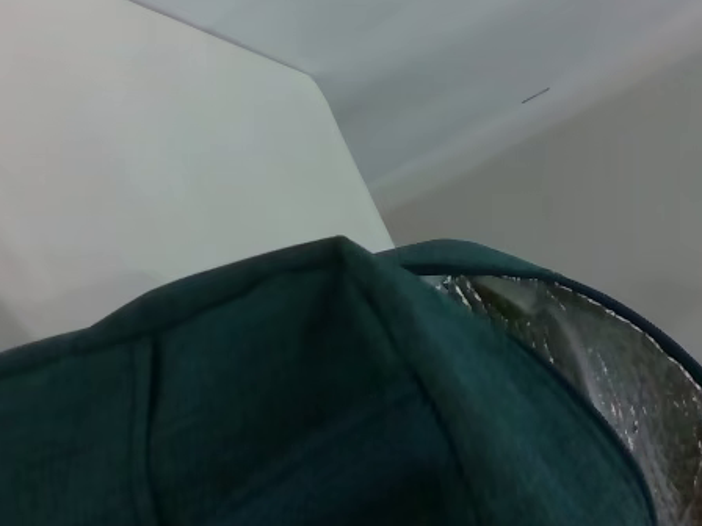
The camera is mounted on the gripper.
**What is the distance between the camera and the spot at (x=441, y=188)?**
The spot at (x=441, y=188) sits about 1.617 metres away.

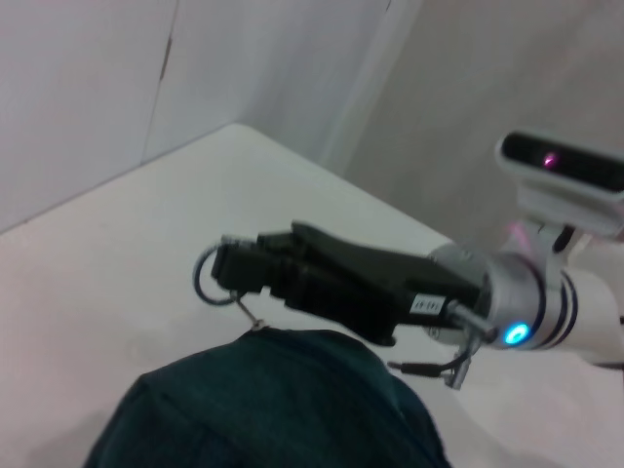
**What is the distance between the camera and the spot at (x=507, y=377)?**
The spot at (x=507, y=377) sits about 0.603 metres away.

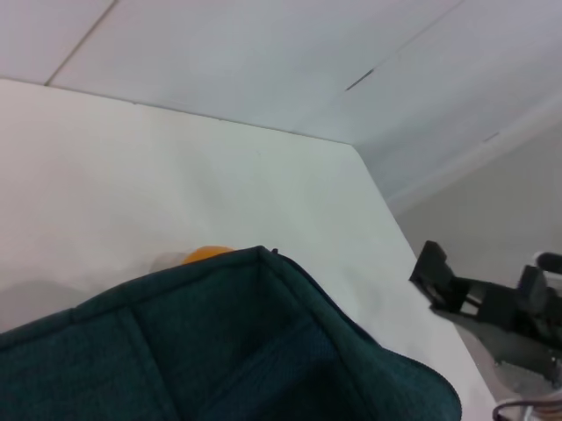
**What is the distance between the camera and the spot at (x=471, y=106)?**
The spot at (x=471, y=106) sits about 1.004 metres away.

